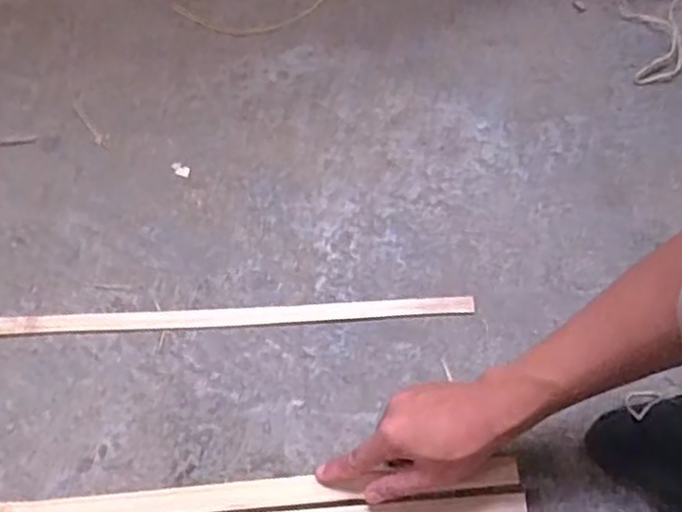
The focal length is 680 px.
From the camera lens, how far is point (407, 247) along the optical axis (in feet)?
2.267

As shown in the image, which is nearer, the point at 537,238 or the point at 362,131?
the point at 537,238

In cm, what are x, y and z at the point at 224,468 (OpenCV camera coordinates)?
(-10.3, 18.8, 63.1)

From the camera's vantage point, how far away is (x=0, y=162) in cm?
76.6

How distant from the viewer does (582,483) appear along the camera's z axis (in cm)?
59.7

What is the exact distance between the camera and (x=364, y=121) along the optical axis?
0.750 m

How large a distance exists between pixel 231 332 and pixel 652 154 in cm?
47.8

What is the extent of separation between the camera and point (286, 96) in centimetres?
77.1

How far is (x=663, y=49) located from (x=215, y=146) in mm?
530

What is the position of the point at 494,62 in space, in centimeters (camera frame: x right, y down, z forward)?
(17.9, -22.5, 76.0)

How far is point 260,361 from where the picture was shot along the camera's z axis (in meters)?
0.662

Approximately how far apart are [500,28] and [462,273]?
0.308 m

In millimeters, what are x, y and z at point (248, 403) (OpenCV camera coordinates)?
(-85, 135, 650)

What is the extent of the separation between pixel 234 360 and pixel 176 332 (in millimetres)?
65

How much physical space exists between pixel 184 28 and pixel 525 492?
64.3 cm

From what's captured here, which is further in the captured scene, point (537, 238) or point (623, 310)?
point (537, 238)

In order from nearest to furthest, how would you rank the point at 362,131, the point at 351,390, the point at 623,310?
the point at 623,310 → the point at 351,390 → the point at 362,131

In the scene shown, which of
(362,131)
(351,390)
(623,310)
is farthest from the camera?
(362,131)

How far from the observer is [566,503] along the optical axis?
1.944ft

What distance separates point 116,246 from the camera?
0.728 metres

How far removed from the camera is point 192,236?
72.4 cm

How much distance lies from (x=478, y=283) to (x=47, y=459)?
433mm
